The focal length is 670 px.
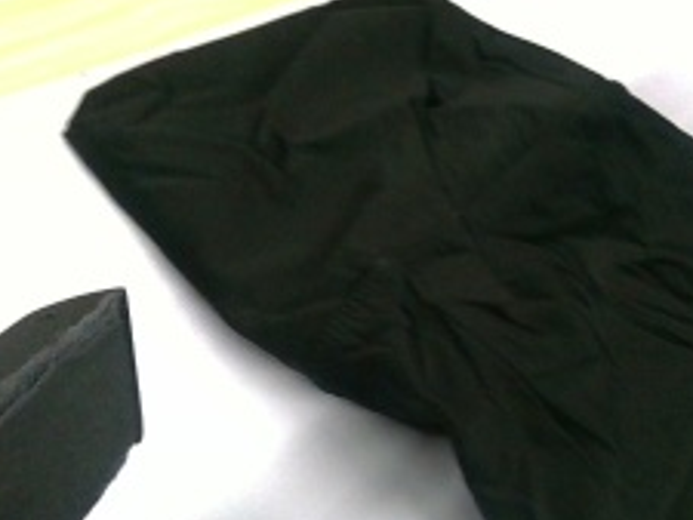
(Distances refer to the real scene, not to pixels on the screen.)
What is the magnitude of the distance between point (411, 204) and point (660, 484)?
10.6 cm

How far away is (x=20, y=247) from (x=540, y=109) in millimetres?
173

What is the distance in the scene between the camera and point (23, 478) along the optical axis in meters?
0.07

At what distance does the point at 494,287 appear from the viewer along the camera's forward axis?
187mm

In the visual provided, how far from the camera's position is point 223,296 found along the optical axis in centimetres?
19.0

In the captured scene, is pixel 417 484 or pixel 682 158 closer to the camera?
pixel 417 484

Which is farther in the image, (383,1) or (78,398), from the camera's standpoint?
(383,1)

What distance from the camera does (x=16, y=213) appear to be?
0.21 m

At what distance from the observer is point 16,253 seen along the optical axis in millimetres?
198

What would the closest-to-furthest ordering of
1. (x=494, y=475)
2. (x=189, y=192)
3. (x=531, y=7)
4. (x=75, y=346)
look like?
(x=75, y=346), (x=494, y=475), (x=189, y=192), (x=531, y=7)

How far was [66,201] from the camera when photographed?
21.0 centimetres

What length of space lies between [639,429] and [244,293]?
11.9 cm

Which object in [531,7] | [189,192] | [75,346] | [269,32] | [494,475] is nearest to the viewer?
[75,346]

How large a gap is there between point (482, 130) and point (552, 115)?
2.8 centimetres

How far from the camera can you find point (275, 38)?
24.9 cm

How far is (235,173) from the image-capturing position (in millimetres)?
213

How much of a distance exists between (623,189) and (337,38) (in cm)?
11.9

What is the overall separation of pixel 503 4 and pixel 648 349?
0.18 metres

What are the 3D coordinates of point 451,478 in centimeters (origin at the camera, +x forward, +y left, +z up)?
(17.8, -2.9, -5.9)

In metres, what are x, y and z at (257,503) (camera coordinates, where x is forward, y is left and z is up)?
(0.168, 0.022, -0.061)

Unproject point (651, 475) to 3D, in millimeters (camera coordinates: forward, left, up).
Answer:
(178, -85, -60)

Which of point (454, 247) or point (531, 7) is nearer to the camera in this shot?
point (454, 247)

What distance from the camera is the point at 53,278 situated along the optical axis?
19.5 centimetres
